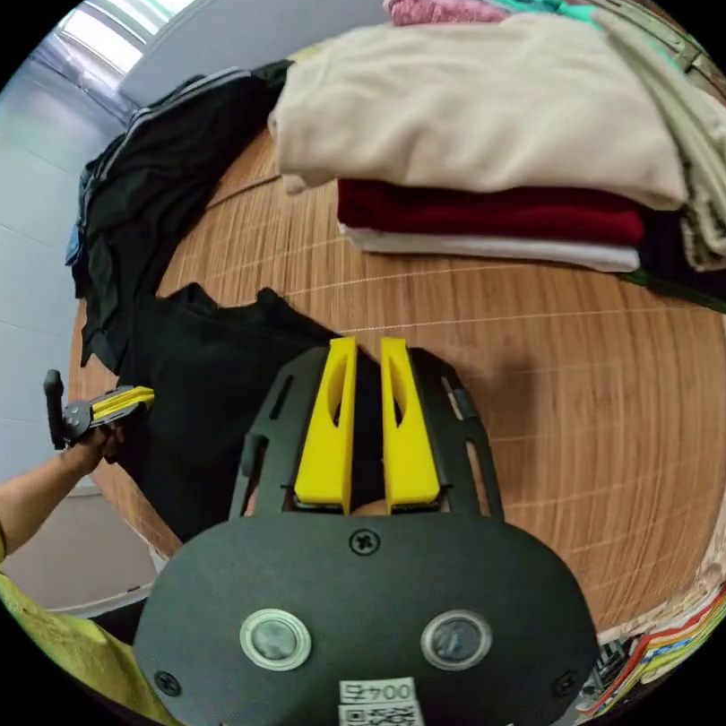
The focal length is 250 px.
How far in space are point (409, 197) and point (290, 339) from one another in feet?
0.610

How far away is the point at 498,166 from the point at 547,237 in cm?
9.2

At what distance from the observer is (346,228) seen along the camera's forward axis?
0.694 feet

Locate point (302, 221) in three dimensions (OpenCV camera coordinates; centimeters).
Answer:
(-8.4, -19.1, 30.2)

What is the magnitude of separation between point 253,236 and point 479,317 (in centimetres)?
33.6

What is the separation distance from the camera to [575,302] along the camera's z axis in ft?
0.628

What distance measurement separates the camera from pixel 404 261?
9.93 inches

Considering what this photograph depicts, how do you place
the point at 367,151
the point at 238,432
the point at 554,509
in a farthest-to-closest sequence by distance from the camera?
the point at 238,432
the point at 554,509
the point at 367,151

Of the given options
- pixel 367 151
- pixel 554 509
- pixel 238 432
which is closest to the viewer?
pixel 367 151

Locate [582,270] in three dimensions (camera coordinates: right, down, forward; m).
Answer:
(0.232, -0.096, 0.190)

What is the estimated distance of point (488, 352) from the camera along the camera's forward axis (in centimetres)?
21.7

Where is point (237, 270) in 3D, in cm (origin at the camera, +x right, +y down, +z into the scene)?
(-19.1, -13.7, 33.4)

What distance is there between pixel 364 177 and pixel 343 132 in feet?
0.100

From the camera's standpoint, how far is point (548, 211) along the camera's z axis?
5.23 inches

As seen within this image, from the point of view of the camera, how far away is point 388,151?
112mm

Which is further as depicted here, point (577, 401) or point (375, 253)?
point (375, 253)

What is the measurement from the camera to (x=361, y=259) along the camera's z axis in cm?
26.8

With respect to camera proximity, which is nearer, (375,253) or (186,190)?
(375,253)

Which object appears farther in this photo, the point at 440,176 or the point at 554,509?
the point at 554,509

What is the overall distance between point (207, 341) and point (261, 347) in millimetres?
110

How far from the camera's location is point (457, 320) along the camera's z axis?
23.0 cm

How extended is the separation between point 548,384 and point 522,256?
0.415 feet

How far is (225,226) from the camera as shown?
0.362 meters
